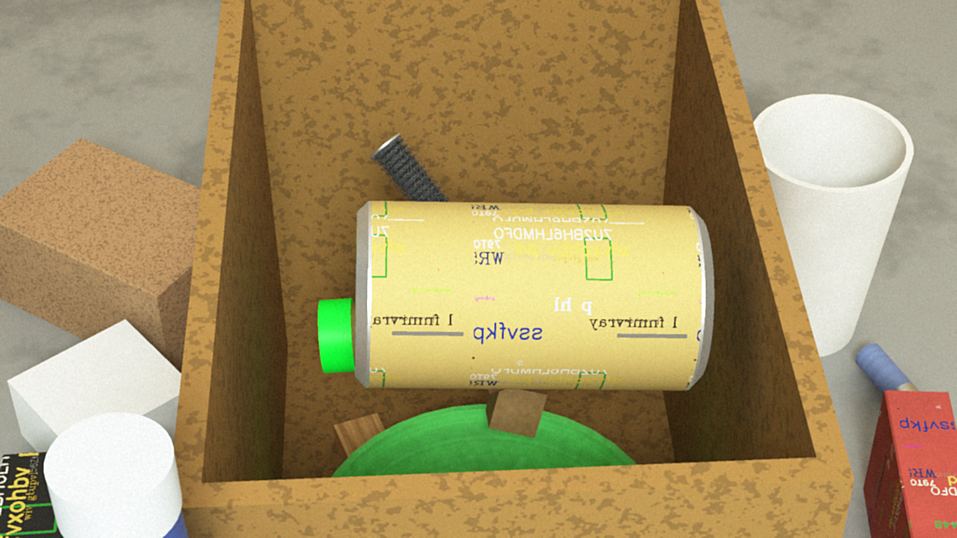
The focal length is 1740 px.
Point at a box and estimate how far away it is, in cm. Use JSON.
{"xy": [102, 246], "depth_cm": 83.6}
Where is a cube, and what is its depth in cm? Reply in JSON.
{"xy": [516, 411], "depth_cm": 74.9}
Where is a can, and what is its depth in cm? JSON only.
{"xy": [531, 296], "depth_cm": 58.5}
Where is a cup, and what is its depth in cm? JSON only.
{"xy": [834, 217], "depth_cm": 78.8}
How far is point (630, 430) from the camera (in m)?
0.820
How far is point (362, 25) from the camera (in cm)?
74.0
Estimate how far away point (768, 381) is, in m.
0.582
